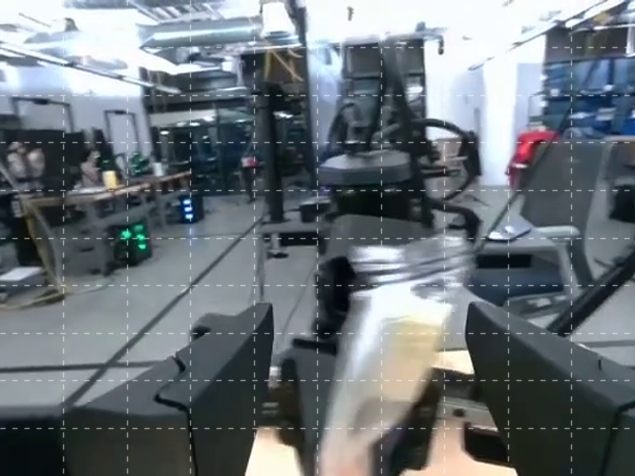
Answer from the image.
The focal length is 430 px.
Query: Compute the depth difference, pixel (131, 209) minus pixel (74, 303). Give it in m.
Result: 1.39 m.
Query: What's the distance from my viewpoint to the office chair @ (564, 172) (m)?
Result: 1.86 m.
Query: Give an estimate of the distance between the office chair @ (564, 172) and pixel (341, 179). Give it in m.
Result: 1.94 m.
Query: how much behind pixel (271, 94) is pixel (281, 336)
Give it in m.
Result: 1.44 m.
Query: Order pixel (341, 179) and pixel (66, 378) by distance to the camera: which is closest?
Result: Pixel (341, 179).
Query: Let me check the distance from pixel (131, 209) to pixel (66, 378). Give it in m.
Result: 2.92 m.
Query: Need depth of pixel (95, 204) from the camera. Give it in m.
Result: 4.45 m.
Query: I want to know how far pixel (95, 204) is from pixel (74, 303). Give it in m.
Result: 1.23 m.
